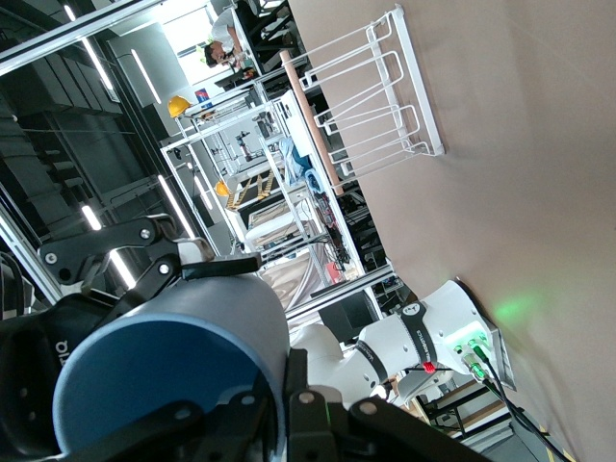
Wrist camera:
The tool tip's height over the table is 29.7 cm.
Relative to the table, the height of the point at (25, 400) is 42.7 cm.
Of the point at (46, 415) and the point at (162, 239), the point at (162, 239) is lower.
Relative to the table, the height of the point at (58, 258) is 40.1 cm.
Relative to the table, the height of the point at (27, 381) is 42.7 cm.
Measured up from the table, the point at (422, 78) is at 0.0 cm.
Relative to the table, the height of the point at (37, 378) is 42.6 cm.
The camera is 26.3 cm above the table.
